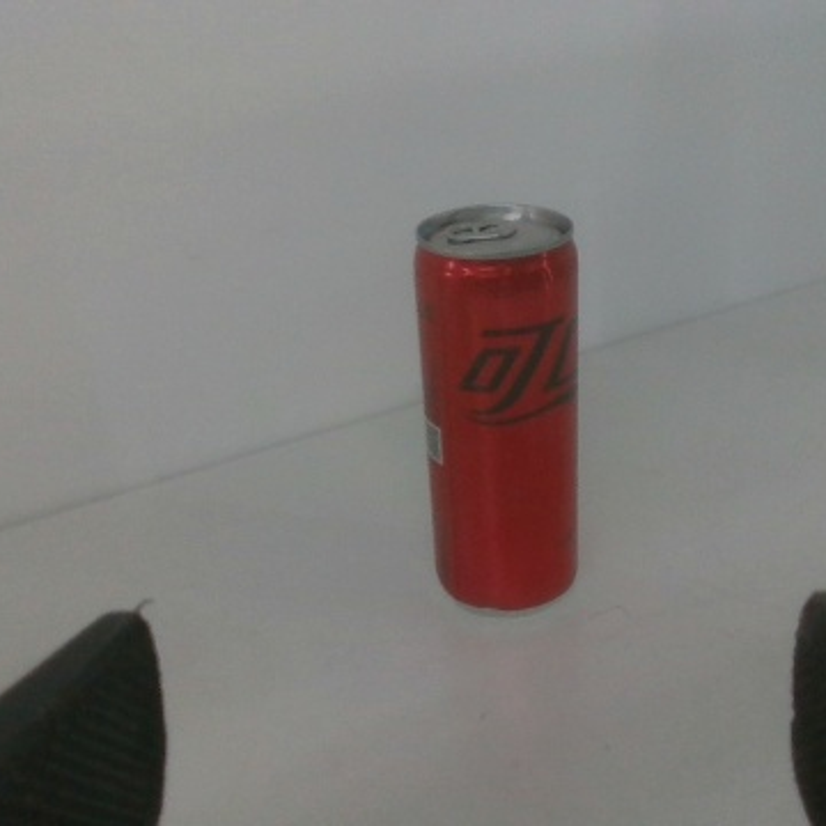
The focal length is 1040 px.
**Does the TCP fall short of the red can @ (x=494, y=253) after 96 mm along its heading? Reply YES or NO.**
YES

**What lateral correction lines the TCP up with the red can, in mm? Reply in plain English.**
Something like 13 mm to the right.

